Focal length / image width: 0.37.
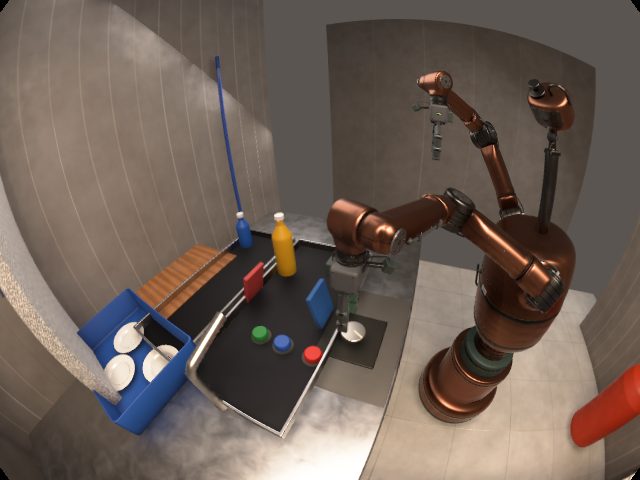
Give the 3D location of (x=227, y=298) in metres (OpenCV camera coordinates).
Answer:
(-0.347, 0.220, 0.824)

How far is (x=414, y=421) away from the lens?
104.0 cm

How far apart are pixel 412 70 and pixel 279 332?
291.1 cm

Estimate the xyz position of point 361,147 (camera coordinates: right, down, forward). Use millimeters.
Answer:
(538, -1199, 2876)

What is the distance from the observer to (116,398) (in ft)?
1.333

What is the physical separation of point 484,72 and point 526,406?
10.418 ft

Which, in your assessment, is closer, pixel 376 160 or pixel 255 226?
pixel 255 226

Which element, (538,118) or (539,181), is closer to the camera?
(538,118)

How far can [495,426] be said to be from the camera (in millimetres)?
852

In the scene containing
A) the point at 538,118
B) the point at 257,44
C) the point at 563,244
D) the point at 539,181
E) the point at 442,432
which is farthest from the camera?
the point at 539,181

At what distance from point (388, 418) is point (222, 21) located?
102.80 inches

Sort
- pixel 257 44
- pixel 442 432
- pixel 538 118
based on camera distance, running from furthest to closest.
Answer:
pixel 257 44 → pixel 442 432 → pixel 538 118

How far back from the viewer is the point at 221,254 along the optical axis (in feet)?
3.424

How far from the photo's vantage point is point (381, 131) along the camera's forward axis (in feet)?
8.728

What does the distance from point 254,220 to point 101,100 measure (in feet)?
4.369

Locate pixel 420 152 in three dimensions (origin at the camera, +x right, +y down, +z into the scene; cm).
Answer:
(123.2, -107.3, 258.8)

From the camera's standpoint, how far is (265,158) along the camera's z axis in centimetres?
171.0

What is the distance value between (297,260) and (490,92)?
2.813 metres

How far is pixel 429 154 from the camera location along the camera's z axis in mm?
2550

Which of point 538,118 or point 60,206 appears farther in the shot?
point 60,206

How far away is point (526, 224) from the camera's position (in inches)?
24.78

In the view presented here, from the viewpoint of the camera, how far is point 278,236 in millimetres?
838

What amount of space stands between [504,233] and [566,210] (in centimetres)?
316.4
